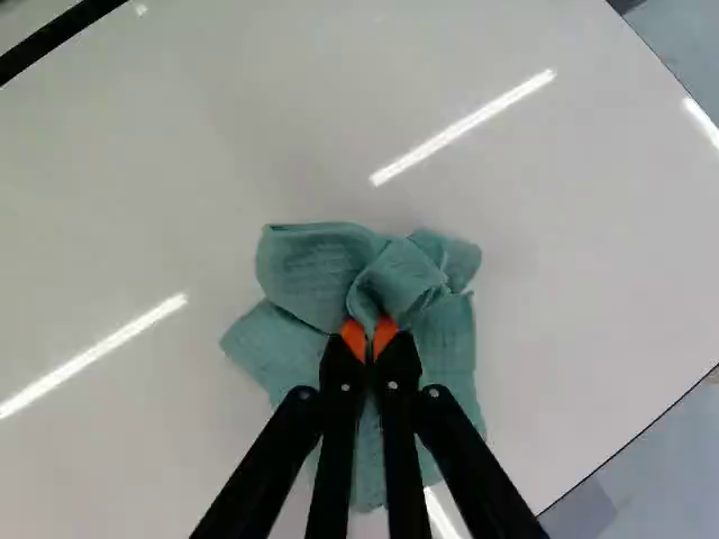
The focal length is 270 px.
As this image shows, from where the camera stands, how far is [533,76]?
0.237 meters

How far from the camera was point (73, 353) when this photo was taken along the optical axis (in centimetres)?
21.1

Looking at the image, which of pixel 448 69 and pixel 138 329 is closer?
pixel 138 329

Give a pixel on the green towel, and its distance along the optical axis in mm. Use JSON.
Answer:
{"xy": [303, 270], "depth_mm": 163}

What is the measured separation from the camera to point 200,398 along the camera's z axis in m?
0.207

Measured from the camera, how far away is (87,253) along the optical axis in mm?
221

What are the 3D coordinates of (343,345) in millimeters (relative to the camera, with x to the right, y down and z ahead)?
(-13, 32, 132)

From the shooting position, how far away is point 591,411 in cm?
20.3

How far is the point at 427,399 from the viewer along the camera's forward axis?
0.400 feet

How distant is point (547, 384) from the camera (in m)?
0.206

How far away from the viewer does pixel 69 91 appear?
24.0 cm

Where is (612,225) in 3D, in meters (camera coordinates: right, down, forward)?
(0.202, -0.045, 0.220)

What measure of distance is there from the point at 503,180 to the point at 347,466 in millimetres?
234

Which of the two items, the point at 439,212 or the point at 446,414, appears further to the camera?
the point at 439,212

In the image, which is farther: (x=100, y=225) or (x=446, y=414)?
(x=100, y=225)

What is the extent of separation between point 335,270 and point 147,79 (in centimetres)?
26.8

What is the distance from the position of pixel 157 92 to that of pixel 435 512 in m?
0.422
